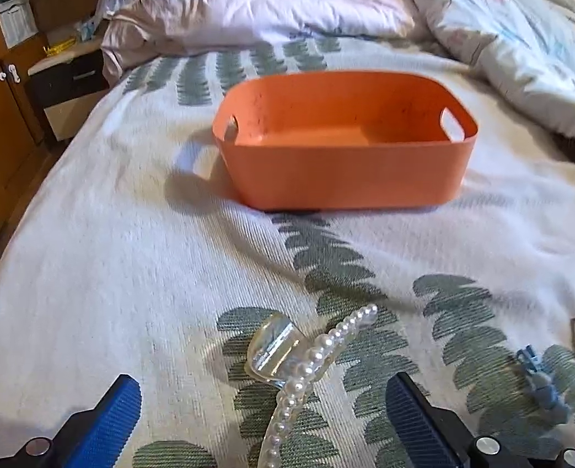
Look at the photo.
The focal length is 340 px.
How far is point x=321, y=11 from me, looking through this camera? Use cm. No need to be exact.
Roughly 56 centimetres.
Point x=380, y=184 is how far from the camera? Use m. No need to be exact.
0.23 metres, roughly.
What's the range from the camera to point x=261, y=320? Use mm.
Depth: 199 millimetres.
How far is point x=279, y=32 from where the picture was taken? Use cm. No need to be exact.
57 centimetres or so.
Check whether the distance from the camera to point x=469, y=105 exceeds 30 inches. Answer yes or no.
no
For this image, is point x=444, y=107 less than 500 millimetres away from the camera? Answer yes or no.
yes
